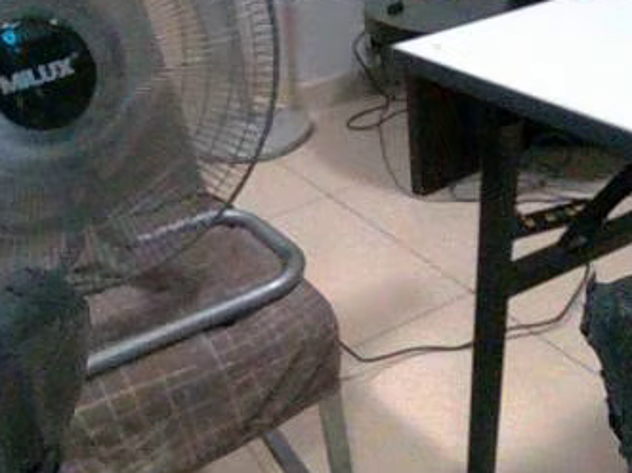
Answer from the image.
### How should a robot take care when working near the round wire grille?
Make sure the blades are stopped, and keep the gripper from poking through or bending the thin wires.

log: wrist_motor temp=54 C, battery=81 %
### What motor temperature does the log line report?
The log line reports a wrist motor temperature of 54 C.

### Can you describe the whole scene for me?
This is an indoor space with a tiled floor, where a chair with a checked seat and metal armrest stands on the left near a round fan. On the right is a table with a white top and dark legs, and a dark cable runs across the floor. Dark gripper parts show at the left and right edges.

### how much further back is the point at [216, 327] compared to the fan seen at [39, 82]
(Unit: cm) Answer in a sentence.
Depth-wise, the point at [216, 327] exceeds the fan seen at [39, 82] by 16.1 cm.

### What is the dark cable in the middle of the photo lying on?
The cable is lying on the tiled floor.

